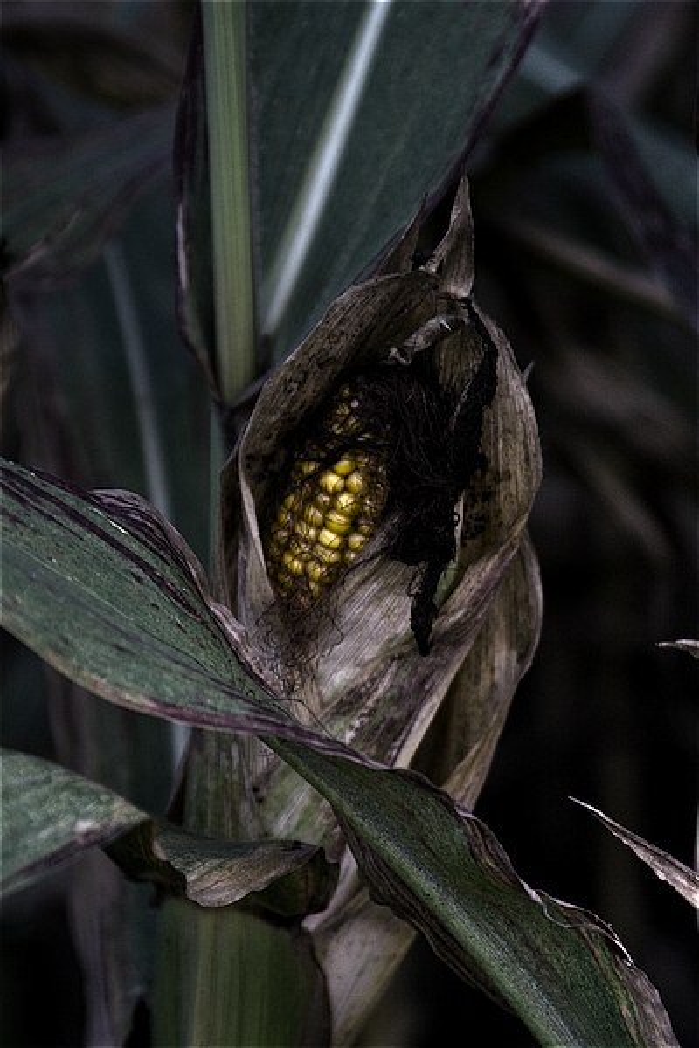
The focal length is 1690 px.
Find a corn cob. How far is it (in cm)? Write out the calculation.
Position in the image: (327, 505)
Edges: (292, 606), (355, 395)
Span in pixels = sqrt((355 - 292)^2 + (606 - 395)^2) = 220 px
True span: about 5.9 cm
Distance from the camera = focal length * true span / span in pixels = 1690 * 5.9 / 220 = 45.3 cm
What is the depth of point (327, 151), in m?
0.54
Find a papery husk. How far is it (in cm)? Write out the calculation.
Position in the image: (376, 591)
Edges: (324, 837), (465, 182)
Span in pixels = sqrt((465 - 324)^2 + (837 - 182)^2) = 670 px
True span: about 18.2 cm
Distance from the camera = focal length * true span / span in pixels = 1690 * 18.2 / 670 = 45.9 cm
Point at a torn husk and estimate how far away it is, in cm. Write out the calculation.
Position in the image: (415, 565)
Edges: (345, 1040), (463, 180)
Span in pixels = sqrt((463 - 345)^2 + (1040 - 180)^2) = 868 px
True span: about 23.6 cm
Distance from the camera = focal length * true span / span in pixels = 1690 * 23.6 / 868 = 45.9 cm
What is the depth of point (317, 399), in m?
0.46
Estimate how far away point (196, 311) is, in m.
0.51
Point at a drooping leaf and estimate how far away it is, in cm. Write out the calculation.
Position in the image: (228, 868)
Edges: (107, 849), (334, 884)
Span in pixels = sqrt((334 - 107)^2 + (884 - 849)^2) = 230 px
True span: about 5.9 cm
Distance from the camera = focal length * true span / span in pixels = 1690 * 5.9 / 230 = 43.4 cm
